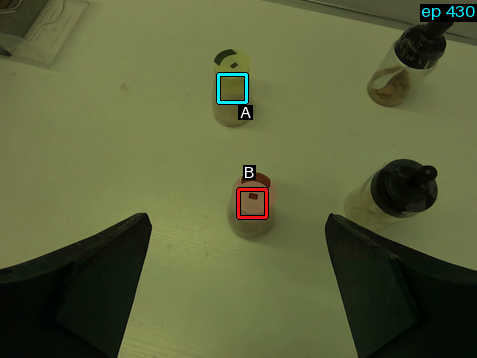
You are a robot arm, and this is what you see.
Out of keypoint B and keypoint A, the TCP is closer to keypoint B.
